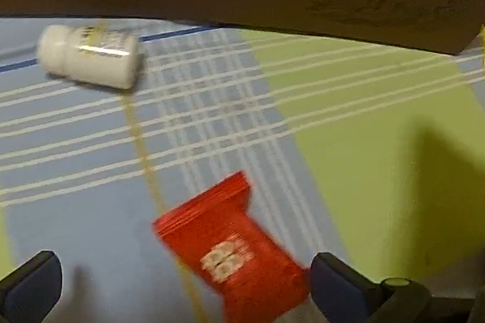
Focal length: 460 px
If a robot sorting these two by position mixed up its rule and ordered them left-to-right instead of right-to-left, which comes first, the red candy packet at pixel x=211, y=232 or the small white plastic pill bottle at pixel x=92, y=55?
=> the small white plastic pill bottle
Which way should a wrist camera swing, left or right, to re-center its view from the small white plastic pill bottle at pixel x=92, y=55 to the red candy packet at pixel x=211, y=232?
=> right
